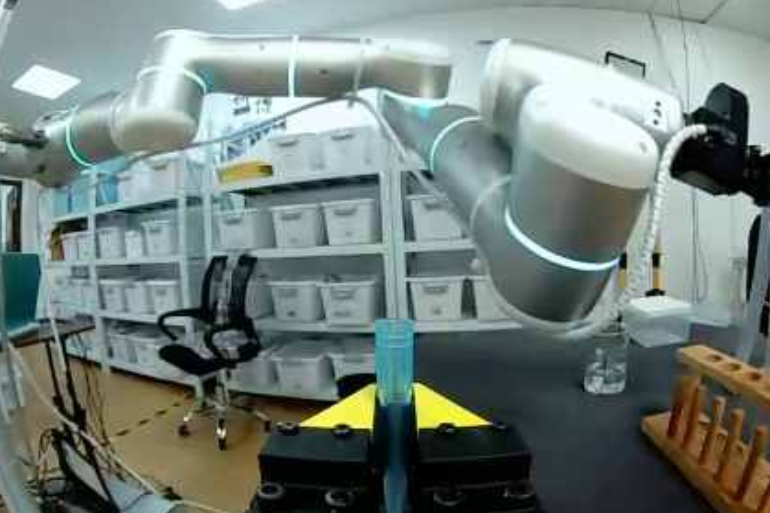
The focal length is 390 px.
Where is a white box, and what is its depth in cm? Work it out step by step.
Location: (350, 221)
Opposite edges: (326, 221), (379, 221)
Size in the image = 379 - 326 = 53 px
Real size ≈ 29.0 cm
Distance = focal length · real size / size in the image = 390 · 29.0 / 53 = 213.4 cm
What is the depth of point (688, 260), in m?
2.11
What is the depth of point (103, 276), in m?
2.79
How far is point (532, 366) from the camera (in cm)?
56.7
